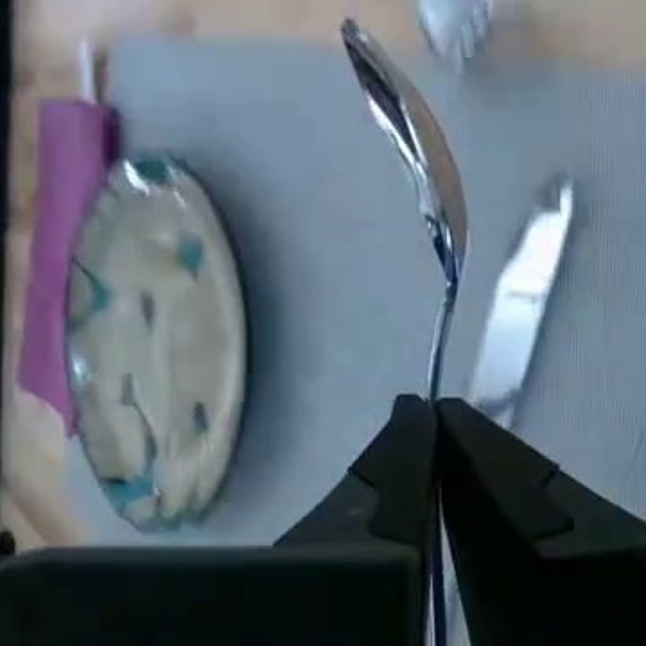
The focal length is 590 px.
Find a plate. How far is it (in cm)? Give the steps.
Location: (158, 343)
Endpoints: (149, 158), (163, 527)
Apparent size = √((163 - 149)² + (527 - 158)²) = 369 px
Actual size ≈ 20.5 cm
Distance from the camera = focal length · actual size / apparent size = 590 · 20.5 / 369 = 32.8 cm
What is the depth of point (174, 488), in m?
0.32
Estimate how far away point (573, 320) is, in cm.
18.4
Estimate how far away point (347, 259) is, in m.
0.25
